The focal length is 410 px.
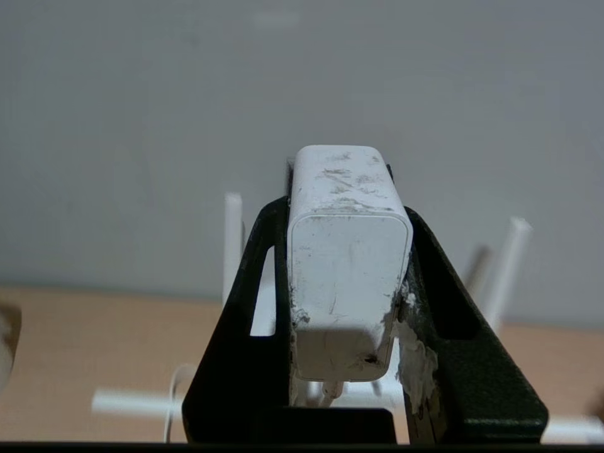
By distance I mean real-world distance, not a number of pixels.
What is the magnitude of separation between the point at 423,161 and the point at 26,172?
1.197 feet

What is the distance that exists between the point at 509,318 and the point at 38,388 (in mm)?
510

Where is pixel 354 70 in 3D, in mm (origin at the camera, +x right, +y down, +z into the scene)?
(40, -119, 312)

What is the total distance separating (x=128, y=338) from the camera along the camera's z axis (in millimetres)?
428

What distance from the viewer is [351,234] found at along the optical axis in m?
0.097

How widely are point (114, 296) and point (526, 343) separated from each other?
0.469 m

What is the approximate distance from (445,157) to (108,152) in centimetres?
30.1

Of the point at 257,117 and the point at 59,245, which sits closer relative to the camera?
the point at 257,117

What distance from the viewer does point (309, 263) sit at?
100mm

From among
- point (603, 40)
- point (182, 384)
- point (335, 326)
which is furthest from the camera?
point (182, 384)

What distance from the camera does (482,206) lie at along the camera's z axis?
1.326 ft

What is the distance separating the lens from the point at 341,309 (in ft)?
0.351

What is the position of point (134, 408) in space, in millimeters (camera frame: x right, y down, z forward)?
(-155, 168, 371)

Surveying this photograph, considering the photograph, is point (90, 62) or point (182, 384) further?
point (182, 384)

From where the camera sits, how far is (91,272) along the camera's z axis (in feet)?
1.533

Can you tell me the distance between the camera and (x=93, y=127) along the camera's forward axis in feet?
1.127

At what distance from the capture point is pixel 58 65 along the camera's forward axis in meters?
0.309

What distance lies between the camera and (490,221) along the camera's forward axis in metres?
0.418

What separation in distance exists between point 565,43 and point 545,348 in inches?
12.51

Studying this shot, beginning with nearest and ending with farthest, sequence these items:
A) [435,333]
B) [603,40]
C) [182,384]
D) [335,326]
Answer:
[435,333] → [335,326] → [603,40] → [182,384]

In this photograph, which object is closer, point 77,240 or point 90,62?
point 90,62

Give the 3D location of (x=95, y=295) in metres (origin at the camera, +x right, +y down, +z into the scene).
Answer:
(-0.238, 0.080, 0.467)

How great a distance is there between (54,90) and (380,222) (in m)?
0.329
